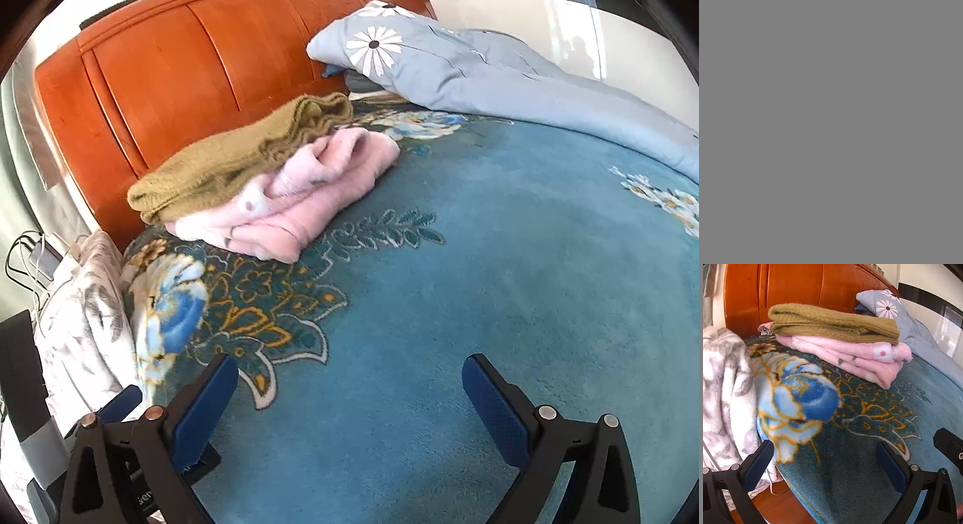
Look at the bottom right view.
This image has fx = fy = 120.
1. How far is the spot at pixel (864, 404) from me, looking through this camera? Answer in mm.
158mm
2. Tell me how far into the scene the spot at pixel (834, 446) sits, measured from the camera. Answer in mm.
109mm
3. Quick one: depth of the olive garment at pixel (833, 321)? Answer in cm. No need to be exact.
18cm
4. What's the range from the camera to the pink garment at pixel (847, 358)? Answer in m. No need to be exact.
0.20m
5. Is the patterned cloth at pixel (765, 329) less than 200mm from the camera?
Nope
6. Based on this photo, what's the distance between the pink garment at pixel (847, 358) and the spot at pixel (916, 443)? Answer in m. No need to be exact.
0.17m
